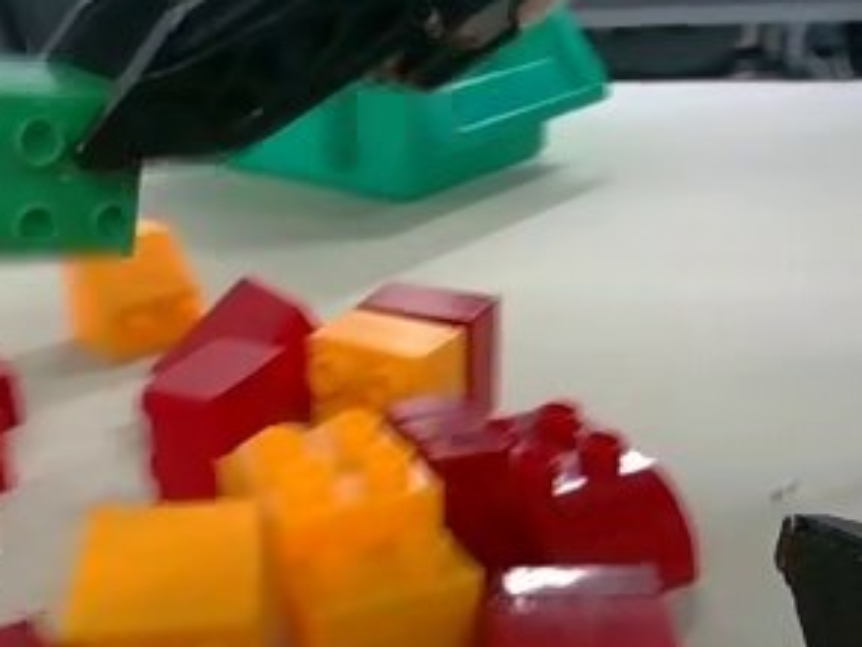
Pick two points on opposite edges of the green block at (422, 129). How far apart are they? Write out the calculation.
True size ≈ 14.6 cm
Opposite edges: (289, 177), (601, 66)
Apparent size = √((601 − 289)² + (177 − 66)²) = 331 px
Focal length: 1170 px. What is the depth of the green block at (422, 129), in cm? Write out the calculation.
Depth = focal length × true size ÷ apparent size = 1170 × 14.6 ÷ 331 = 51.6 cm
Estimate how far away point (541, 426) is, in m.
0.246
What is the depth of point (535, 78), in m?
0.494
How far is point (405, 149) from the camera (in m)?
0.490
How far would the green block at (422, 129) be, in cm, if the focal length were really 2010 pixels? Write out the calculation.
Depth = focal length × true size ÷ apparent size = 2010 × 14.6 ÷ 331 = 88.7 cm
